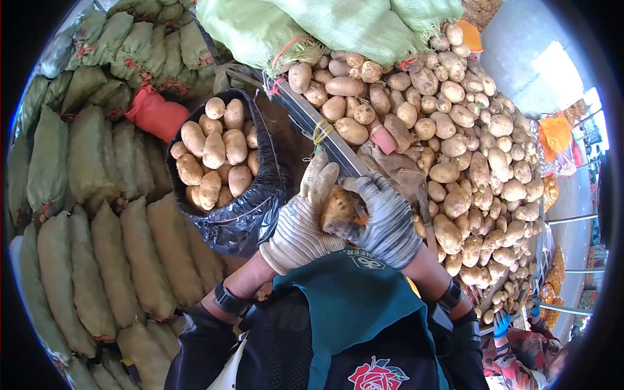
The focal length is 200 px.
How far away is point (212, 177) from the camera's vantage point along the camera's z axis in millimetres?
541

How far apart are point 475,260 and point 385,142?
1.418 ft

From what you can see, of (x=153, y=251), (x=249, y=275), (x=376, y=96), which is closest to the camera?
(x=249, y=275)

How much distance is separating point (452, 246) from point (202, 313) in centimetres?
54.5

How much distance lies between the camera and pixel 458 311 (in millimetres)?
221

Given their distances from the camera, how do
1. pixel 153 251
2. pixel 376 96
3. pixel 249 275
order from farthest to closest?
pixel 153 251 → pixel 376 96 → pixel 249 275

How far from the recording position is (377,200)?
235 mm

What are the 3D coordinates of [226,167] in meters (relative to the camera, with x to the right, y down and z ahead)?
(-0.262, -0.104, 0.594)

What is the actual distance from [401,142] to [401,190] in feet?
0.395

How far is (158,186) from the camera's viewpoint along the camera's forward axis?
3.687 feet

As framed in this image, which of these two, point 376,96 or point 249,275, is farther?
point 376,96

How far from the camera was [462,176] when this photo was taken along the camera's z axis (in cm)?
45.9

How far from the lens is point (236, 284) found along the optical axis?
26.8 cm

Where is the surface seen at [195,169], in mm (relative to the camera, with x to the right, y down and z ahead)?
(-355, -96, 545)

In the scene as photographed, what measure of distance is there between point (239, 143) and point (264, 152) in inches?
3.38

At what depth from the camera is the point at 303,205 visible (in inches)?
10.01

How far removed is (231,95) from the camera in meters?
0.586

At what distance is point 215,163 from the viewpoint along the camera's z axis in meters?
0.537

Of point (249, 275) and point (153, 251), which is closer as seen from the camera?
point (249, 275)

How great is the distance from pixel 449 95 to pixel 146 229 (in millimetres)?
1491

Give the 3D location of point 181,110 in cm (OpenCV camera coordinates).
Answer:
(-90.5, -63.9, 110.4)

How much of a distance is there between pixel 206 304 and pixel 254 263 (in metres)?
0.121
